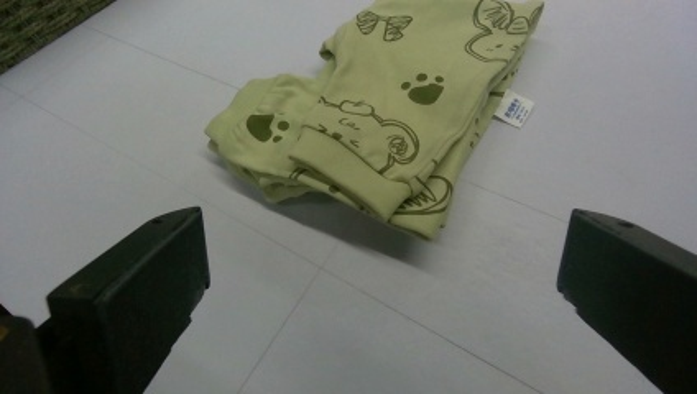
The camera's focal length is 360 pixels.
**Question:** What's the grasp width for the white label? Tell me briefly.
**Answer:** About 0.019 metres across.

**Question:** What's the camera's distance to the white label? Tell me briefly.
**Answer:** Approximately 0.248 metres.

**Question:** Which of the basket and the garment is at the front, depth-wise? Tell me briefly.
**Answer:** Closer: the garment

